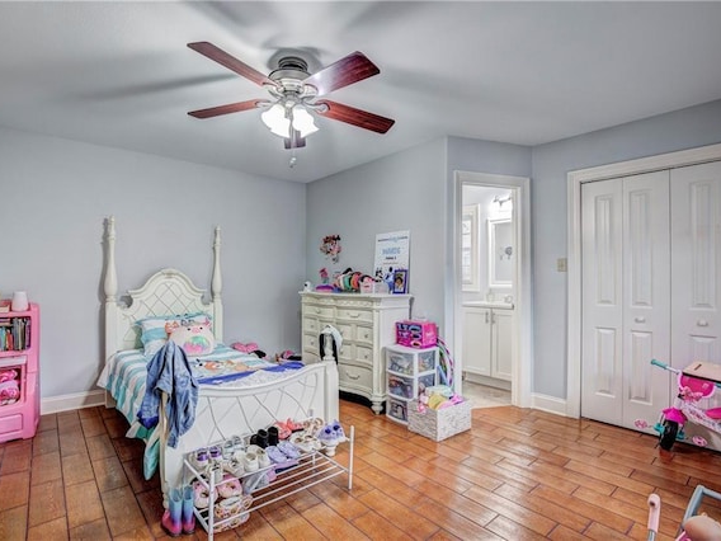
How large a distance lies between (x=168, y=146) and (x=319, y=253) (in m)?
2.13

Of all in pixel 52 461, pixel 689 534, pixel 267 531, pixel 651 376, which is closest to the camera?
pixel 689 534

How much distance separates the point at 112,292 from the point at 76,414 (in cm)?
113

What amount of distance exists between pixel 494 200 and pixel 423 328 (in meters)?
2.38

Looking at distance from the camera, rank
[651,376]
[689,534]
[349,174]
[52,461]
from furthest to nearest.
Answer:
[349,174], [651,376], [52,461], [689,534]

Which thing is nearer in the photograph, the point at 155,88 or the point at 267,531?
the point at 267,531

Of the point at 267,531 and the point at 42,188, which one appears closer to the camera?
the point at 267,531

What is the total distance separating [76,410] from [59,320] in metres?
0.85

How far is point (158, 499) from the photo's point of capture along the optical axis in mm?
2162

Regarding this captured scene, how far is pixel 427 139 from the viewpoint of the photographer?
11.9 feet

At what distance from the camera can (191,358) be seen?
3.39m

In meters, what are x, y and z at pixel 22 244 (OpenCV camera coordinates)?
(-3.02, -0.23, 3.34)

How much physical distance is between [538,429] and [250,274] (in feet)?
11.4

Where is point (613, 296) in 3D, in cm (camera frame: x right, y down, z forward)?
(219, 22, 342)

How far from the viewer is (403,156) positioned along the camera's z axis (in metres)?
3.95

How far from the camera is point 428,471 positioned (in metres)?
2.54

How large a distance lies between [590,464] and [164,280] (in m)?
4.05

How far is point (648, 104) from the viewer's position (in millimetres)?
2945

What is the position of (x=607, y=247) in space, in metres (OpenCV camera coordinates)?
(2.15, -0.21, 3.44)

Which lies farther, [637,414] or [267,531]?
[637,414]

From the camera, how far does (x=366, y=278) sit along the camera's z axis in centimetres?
386

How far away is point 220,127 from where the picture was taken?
328 centimetres

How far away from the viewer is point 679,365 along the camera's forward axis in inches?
122
